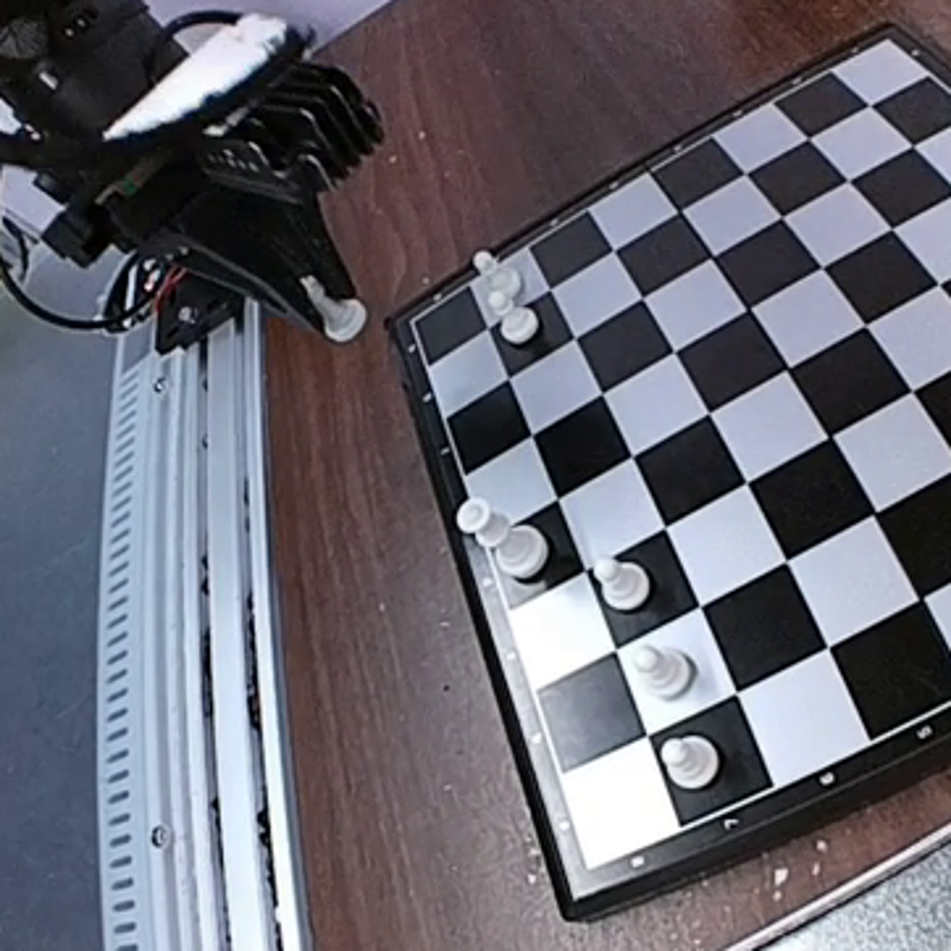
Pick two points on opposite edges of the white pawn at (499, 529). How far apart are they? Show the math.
Physical span ≈ 3.6 cm
Edges: (469, 499), (540, 570)
Apparent span = √((540 - 469)² + (570 - 499)²) = 100 px
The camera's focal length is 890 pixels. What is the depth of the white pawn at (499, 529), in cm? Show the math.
Distance from the camera = focal length × physical span / apparent span = 890 × 3.6 / 100 = 32.0 cm
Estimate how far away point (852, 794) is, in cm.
23.5
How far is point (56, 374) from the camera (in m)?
0.609
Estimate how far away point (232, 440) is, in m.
0.462
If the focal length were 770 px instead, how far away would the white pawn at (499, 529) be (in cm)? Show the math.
Distance from the camera = focal length × physical span / apparent span = 770 × 3.6 / 100 = 27.7 cm
